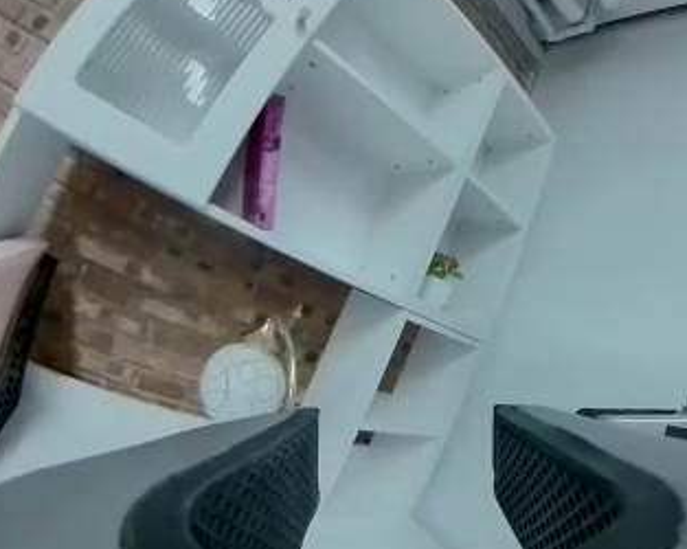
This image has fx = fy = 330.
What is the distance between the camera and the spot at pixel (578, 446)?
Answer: The camera is 2.2 inches from the spot at pixel (578, 446).
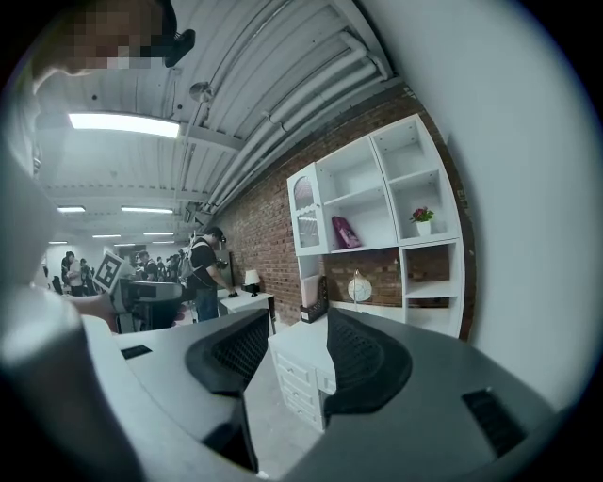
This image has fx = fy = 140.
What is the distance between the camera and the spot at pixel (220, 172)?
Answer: The camera is 97.5 inches from the spot at pixel (220, 172).
